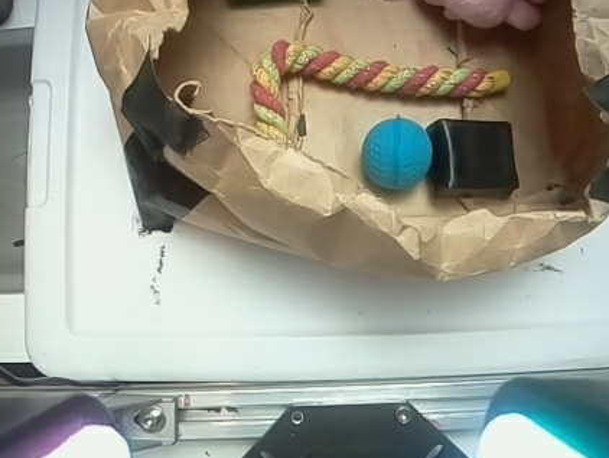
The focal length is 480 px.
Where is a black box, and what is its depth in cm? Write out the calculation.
Pixel: (474, 155)
Opposite edges: (432, 158), (514, 158)
Size in pixels = 514 - 432 = 82 px
Physical size ~ 4.8 cm
Depth = focal length * physical size / size in pixels = 480 * 4.8 / 82 = 28.1 cm
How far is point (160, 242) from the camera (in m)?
0.288
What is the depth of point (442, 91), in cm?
29.5
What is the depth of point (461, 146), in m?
0.268
